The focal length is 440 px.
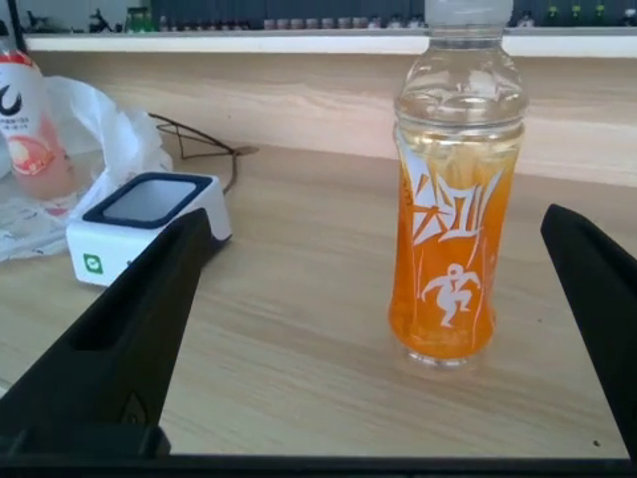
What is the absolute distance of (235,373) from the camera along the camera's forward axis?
0.296 meters

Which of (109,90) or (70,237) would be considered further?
(109,90)

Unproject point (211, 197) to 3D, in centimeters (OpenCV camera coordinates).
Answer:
(-10.0, -4.0, 41.7)

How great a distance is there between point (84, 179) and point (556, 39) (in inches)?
23.61

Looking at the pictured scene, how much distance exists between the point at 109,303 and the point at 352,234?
0.363 m

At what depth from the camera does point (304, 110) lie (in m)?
0.679

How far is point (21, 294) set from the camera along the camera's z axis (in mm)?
401

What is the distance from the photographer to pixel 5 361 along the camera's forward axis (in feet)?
1.073

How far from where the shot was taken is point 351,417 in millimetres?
255

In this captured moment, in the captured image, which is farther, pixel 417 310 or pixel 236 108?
pixel 236 108

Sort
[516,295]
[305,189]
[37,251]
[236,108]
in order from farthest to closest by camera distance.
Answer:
[236,108], [305,189], [37,251], [516,295]

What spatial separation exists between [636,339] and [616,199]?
480 mm

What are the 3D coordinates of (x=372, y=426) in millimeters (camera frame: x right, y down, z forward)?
(31, 109, 249)

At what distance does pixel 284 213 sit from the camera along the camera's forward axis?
50.7 cm

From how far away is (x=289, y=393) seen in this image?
27.6 centimetres

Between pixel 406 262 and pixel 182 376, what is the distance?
0.171 m

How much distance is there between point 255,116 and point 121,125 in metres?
0.236

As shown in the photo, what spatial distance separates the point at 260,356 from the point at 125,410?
23.5 cm

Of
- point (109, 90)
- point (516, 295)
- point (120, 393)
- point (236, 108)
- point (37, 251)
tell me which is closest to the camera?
point (120, 393)

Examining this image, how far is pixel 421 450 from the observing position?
23.2cm

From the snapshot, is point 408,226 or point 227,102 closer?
point 408,226

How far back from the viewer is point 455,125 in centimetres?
19.5

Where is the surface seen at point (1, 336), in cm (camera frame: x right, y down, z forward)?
(-24.6, 7.6, 35.3)
